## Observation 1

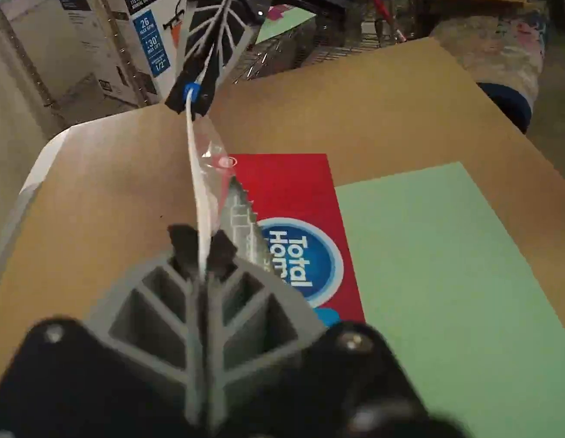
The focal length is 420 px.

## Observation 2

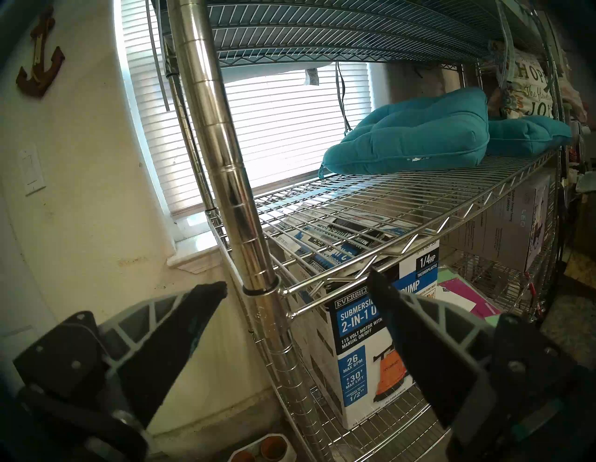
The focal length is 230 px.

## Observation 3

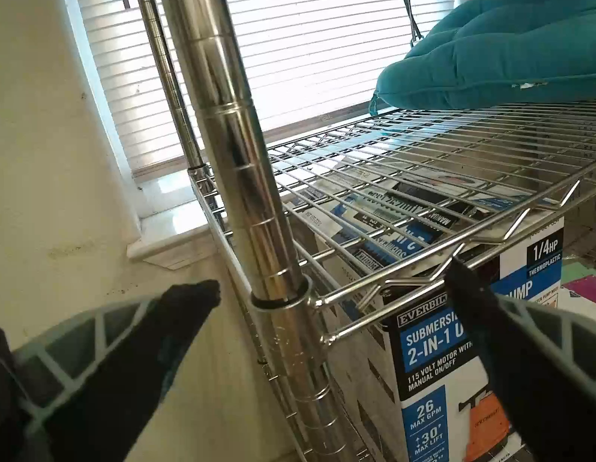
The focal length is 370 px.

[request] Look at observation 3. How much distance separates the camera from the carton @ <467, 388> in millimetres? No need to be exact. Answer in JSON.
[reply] {"estimate_mm": 323}
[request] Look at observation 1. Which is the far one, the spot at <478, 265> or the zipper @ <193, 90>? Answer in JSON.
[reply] {"estimate": "spot at <478, 265>"}
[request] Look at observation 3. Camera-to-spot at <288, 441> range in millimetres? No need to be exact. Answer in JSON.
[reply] {"estimate_mm": 872}
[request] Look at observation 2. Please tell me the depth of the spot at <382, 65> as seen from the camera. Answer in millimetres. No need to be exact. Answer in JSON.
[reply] {"estimate_mm": 801}
